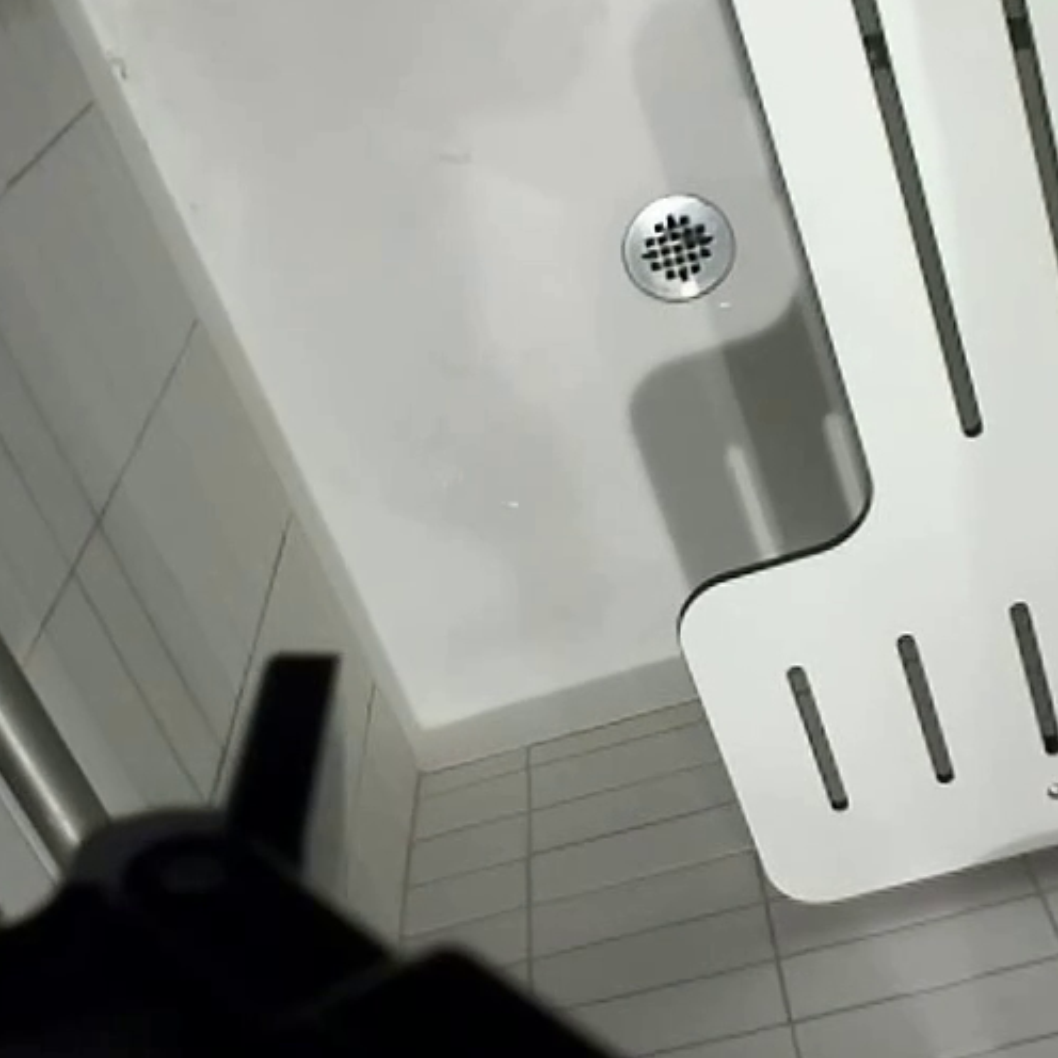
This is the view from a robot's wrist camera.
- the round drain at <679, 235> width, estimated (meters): 0.11
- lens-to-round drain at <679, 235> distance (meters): 1.62
